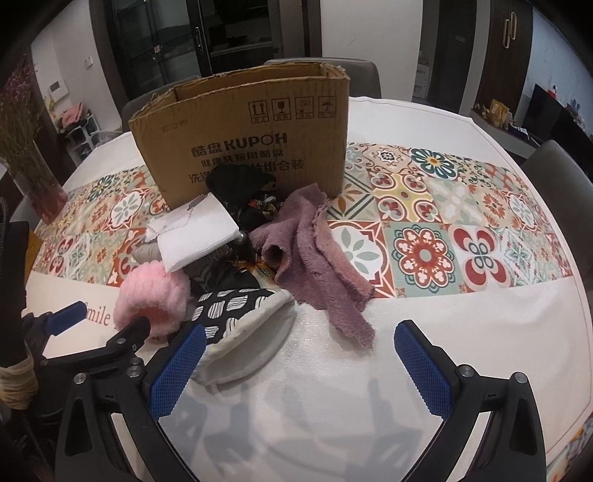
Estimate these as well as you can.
Are the camera and the mauve towel located at (315, 252) separated by more than 10 cm? Answer yes or no. Yes
What's the distance from my viewpoint to the patterned tile runner located at (444, 230)? Give it in centimeters. Just the number. 25.2
What distance is the white cloth located at (196, 230) from the camera at? Give it in centimeters. Just the number. 20.4
checking depth order, the round table located at (333, 408) or the open cardboard box located at (244, 136) nearer the camera? round table
the camera and the black-and-white patterned pouch located at (241, 315) less than 20 cm apart? Answer yes or no. Yes
Need to know if point (118, 336) is further from the camera than point (311, 207). Answer yes or no. No
